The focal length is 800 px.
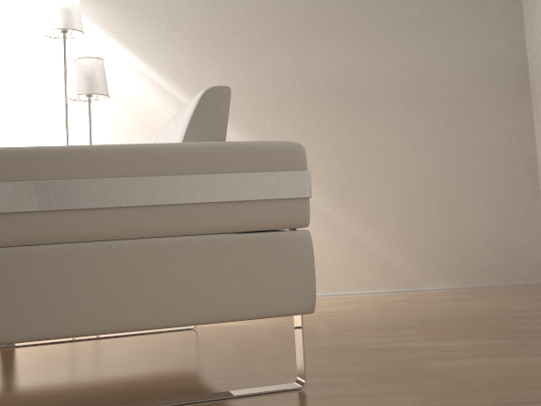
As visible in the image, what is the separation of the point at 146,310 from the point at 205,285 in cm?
13

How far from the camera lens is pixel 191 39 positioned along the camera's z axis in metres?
4.64

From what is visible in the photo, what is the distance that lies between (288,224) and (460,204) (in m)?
2.75

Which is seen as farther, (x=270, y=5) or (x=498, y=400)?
(x=270, y=5)

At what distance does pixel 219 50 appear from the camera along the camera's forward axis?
4.61 metres

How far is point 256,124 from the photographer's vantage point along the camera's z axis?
4559 millimetres

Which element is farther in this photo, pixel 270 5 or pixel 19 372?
pixel 270 5

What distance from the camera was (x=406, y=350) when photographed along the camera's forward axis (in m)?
2.38

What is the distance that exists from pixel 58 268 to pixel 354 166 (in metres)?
2.96

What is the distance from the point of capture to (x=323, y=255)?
4481 millimetres

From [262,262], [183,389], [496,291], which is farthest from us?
[496,291]

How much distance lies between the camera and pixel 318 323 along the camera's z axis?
3210mm

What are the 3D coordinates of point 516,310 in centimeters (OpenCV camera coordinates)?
(98, 42, 317)

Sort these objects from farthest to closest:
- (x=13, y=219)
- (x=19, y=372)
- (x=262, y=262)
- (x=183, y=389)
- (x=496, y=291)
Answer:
1. (x=496, y=291)
2. (x=19, y=372)
3. (x=183, y=389)
4. (x=262, y=262)
5. (x=13, y=219)

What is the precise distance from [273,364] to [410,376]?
465mm

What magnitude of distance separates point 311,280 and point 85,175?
1.77 feet

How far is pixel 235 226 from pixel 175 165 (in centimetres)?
19

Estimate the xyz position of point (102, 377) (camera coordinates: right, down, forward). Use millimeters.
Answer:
(-464, 480, 2301)

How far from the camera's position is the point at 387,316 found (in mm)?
3262

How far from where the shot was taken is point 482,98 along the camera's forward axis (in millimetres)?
4355

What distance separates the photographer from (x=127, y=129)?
4.68 meters

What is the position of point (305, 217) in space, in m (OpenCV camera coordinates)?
(0.08, 0.03, 1.81)

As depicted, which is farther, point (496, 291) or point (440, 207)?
point (440, 207)
